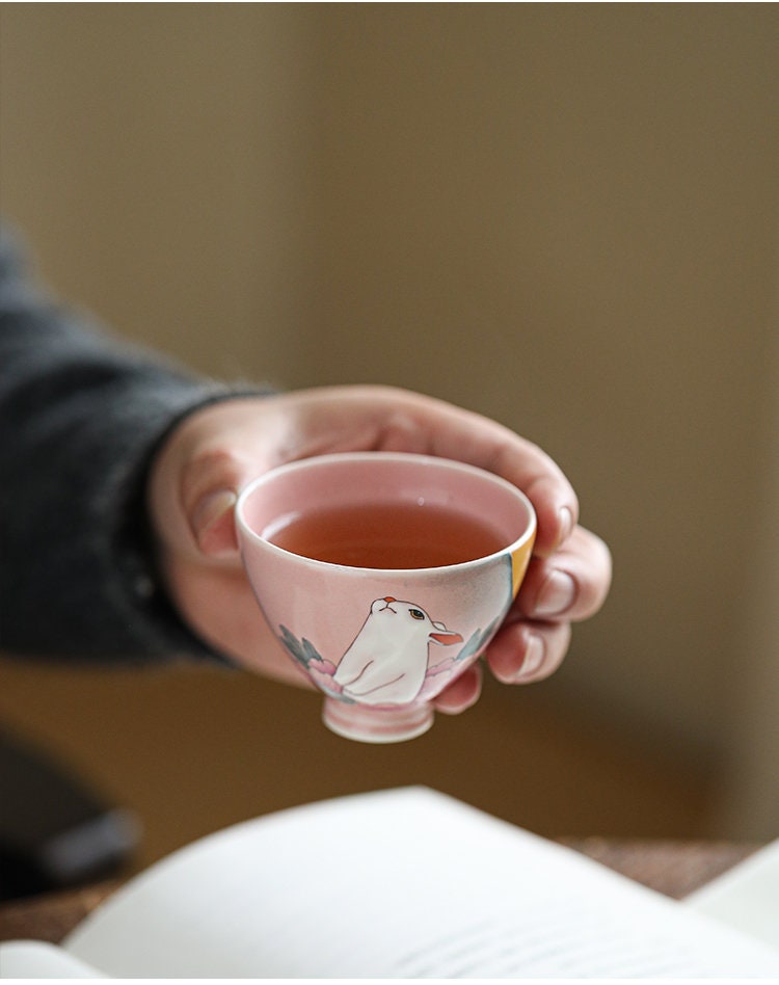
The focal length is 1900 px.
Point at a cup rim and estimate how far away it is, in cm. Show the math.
Position in the image: (384, 457)
Edges: (237, 503), (534, 513)
Apparent size = √((534 - 237)² + (513 - 503)²) = 297 px
Physical size ≈ 7.4 cm
Depth = focal length × physical size / apparent size = 1900 × 7.4 / 297 = 47.3 cm
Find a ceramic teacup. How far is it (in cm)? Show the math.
Position in the image: (383, 577)
Edges: (381, 452), (385, 741)
Apparent size = √((385 - 381)² + (741 - 452)²) = 289 px
Physical size ≈ 7.1 cm
Depth = focal length × physical size / apparent size = 1900 × 7.1 / 289 = 46.7 cm
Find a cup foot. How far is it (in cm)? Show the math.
Position in the image: (376, 721)
Edges: (322, 718), (432, 723)
Apparent size = √((432 - 322)² + (723 - 718)²) = 110 px
Physical size ≈ 2.8 cm
Depth = focal length × physical size / apparent size = 1900 × 2.8 / 110 = 48.4 cm
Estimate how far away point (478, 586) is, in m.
0.45
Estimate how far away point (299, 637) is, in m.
0.46
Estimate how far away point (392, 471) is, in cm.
48.8
